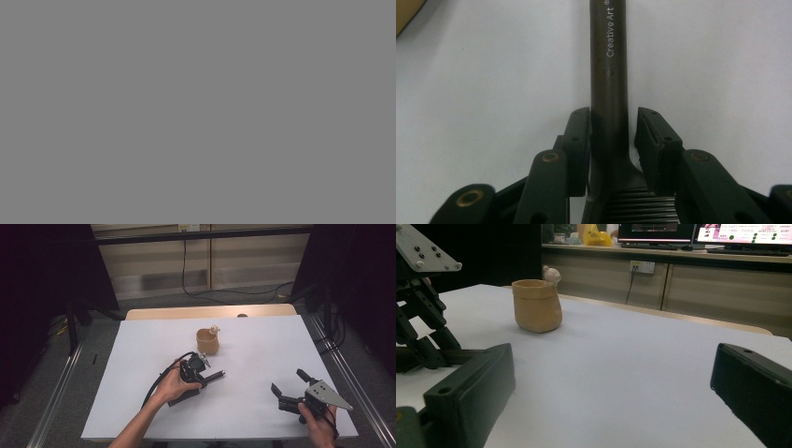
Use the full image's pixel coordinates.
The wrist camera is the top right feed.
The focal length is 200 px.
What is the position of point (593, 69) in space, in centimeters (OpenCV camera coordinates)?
(0.0, -1.8, 8.5)

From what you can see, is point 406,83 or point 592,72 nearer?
point 592,72

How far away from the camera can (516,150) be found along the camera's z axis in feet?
0.355

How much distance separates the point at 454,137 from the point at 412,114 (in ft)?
0.084

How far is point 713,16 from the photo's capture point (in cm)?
12.1

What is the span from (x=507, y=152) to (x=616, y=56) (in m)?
0.075

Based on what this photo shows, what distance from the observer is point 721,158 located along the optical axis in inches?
4.42

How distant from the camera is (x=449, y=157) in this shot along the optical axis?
0.349ft

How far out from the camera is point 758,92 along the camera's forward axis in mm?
117

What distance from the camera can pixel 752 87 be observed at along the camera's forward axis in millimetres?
117

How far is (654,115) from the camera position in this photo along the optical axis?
0.089 meters

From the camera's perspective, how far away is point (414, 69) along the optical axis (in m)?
0.110

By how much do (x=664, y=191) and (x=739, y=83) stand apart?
86 mm

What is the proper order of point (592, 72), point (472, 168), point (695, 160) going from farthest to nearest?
point (472, 168)
point (592, 72)
point (695, 160)

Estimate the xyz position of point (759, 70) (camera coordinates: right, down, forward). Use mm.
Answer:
(98, -25, 119)

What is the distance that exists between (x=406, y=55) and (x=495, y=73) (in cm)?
4.9

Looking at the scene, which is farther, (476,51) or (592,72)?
(476,51)
